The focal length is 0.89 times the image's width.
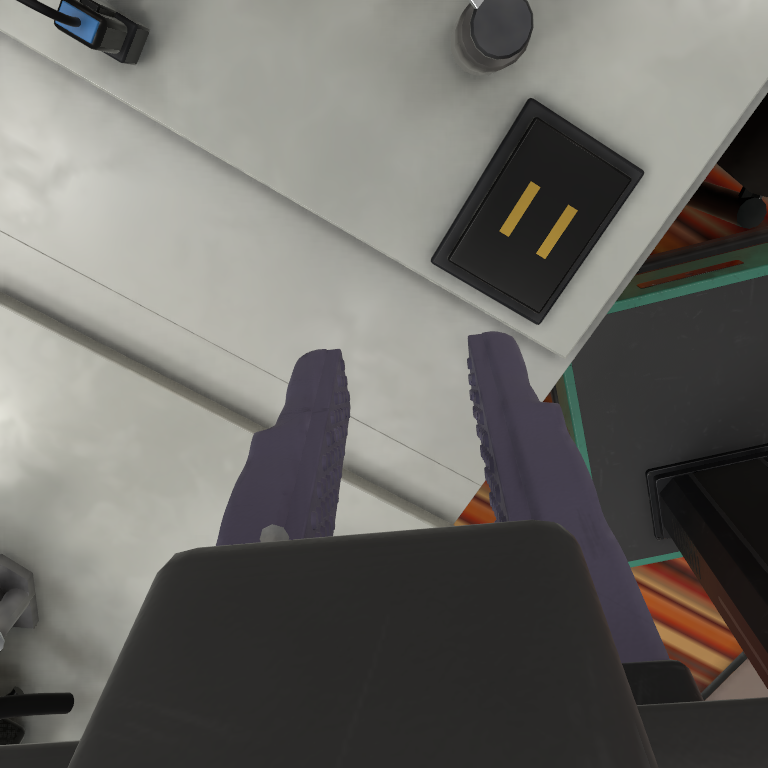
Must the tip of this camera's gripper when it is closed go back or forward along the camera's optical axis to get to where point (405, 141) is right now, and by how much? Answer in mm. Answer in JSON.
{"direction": "forward", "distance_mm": 200}

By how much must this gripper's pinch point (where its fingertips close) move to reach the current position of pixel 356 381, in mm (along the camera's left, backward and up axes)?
(23, -268, -1)

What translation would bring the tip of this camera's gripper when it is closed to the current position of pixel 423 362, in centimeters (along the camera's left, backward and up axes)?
(-1.9, -26.3, 1.1)

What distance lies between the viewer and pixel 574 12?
34.5 centimetres

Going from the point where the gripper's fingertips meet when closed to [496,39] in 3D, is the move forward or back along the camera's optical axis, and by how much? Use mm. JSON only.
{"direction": "forward", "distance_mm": 113}

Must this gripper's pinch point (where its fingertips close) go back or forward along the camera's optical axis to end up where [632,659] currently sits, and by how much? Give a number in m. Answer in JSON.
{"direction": "back", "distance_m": 0.093}

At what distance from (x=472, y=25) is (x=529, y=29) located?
0.076 feet

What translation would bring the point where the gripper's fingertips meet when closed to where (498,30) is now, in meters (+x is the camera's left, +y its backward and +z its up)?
(-0.041, -0.112, 0.142)

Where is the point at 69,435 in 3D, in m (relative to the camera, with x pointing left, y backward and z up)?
(0.201, -0.439, -0.033)

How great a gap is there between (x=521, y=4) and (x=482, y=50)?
0.02 m

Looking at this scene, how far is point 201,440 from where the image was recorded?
0.44 meters

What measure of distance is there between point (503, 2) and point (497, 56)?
0.02 metres

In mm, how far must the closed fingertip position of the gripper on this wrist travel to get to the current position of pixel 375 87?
244

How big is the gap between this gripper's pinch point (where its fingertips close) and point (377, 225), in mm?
234

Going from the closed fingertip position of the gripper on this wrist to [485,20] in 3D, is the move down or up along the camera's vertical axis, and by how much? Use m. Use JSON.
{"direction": "up", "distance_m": 0.145}

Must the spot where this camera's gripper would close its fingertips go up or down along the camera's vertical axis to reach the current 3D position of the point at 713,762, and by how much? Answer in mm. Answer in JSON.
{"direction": "down", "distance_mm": 33}

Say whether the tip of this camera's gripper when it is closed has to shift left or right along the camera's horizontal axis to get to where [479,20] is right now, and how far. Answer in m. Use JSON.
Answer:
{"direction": "right", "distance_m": 0.033}

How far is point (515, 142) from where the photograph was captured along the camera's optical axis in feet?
1.19

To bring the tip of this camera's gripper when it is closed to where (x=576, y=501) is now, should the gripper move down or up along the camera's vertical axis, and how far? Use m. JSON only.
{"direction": "down", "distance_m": 0.020}

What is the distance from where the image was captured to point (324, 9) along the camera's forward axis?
13.64 inches
